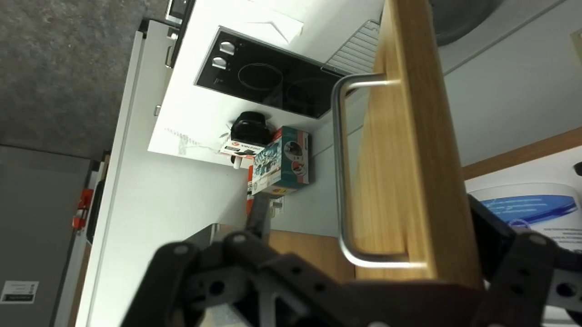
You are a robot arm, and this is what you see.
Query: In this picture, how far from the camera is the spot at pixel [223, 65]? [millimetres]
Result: 1046 mm
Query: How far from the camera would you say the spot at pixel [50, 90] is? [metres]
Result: 2.901 m
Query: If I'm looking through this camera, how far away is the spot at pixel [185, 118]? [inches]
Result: 54.4 in
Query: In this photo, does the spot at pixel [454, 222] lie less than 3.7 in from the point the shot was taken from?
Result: no
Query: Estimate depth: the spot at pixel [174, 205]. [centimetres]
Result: 169.9 cm
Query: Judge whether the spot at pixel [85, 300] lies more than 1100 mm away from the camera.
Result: yes
